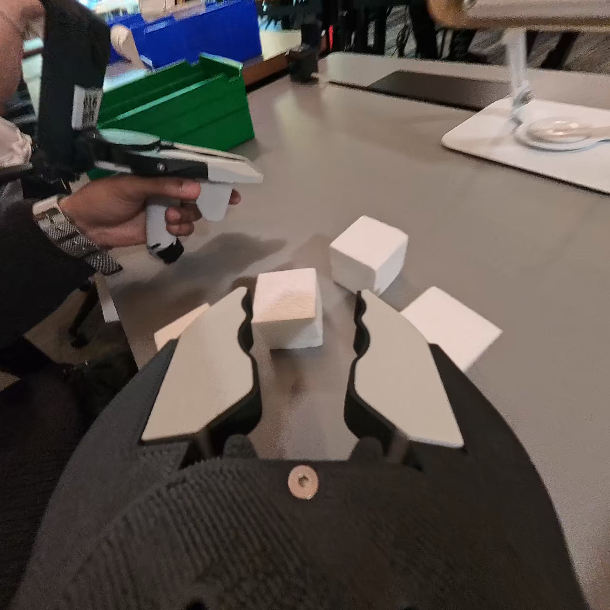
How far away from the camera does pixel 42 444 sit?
19.4cm

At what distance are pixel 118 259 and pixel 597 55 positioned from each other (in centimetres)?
339.8

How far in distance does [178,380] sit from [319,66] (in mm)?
875

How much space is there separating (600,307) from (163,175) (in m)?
0.373

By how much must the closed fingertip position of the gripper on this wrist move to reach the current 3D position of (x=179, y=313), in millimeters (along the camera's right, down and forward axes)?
(-133, 16, 128)

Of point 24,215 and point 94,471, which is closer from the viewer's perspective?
point 94,471

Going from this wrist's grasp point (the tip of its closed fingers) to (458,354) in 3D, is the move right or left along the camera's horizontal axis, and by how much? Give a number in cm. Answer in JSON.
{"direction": "right", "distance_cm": 9.1}

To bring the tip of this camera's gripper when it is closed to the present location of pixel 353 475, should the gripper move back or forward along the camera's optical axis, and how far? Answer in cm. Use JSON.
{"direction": "back", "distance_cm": 9.4}

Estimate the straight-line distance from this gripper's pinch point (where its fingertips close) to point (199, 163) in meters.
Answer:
0.168

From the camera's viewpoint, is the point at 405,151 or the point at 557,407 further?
the point at 405,151

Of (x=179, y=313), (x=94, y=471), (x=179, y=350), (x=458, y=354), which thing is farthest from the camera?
(x=179, y=313)

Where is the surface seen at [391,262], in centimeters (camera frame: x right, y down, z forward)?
(7.2, -3.6, 21.3)

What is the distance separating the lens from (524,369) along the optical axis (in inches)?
7.27

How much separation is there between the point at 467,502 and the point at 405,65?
2.584ft

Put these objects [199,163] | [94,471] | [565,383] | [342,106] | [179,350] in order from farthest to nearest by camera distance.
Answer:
1. [342,106]
2. [199,163]
3. [565,383]
4. [179,350]
5. [94,471]

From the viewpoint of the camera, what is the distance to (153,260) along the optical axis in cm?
33.3

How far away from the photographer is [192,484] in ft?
0.163

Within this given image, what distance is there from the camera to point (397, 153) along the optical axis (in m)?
0.373

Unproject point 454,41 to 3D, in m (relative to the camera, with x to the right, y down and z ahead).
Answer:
(0.838, -1.476, 1.435)

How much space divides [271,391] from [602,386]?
229mm

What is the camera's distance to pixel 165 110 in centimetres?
38.7

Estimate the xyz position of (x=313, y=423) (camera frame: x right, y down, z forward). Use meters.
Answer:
(0.006, 0.088, 0.189)

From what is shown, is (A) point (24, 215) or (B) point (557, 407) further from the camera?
(A) point (24, 215)

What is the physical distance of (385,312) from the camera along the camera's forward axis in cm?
10.8

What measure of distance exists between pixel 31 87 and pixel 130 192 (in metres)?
1.403

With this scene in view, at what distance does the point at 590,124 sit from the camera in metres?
0.324

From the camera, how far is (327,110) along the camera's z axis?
0.504 m
